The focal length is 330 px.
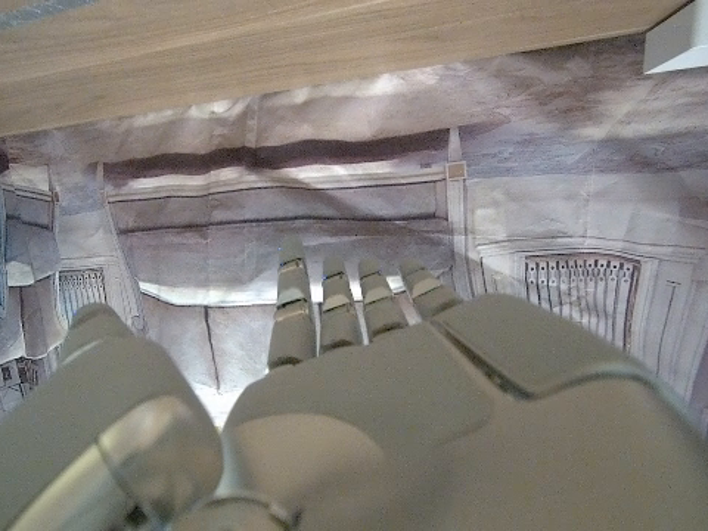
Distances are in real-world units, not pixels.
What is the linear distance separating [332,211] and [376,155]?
10.2 centimetres

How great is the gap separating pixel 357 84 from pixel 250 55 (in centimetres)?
17.0

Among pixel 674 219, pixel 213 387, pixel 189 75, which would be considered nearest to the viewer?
pixel 189 75

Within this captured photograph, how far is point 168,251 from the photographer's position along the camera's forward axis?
50.4 centimetres

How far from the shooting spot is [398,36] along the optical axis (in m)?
0.392

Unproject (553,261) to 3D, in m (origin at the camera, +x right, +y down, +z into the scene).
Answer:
(0.276, -0.004, 0.515)

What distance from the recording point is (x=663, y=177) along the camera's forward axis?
460 mm

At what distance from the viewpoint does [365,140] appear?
0.512m

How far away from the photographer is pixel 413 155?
52.1cm

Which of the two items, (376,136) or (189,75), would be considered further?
(376,136)

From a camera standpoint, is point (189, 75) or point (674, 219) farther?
point (674, 219)

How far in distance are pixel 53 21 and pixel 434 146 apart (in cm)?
47.1

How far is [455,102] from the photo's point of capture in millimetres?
511

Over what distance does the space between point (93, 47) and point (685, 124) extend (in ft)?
2.243

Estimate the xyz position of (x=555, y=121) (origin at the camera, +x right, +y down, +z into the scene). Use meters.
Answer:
(0.253, -0.170, 0.473)

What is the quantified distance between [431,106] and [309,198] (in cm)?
21.8

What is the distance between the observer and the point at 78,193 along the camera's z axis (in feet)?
1.886

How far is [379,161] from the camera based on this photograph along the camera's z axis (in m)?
0.516

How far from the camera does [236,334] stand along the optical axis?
512 mm

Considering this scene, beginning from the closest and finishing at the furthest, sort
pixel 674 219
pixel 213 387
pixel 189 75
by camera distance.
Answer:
pixel 189 75 < pixel 674 219 < pixel 213 387

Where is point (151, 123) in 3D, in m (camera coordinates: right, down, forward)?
(-0.353, -0.228, 0.531)

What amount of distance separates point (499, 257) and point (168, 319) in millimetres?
531

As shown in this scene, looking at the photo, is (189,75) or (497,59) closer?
(189,75)
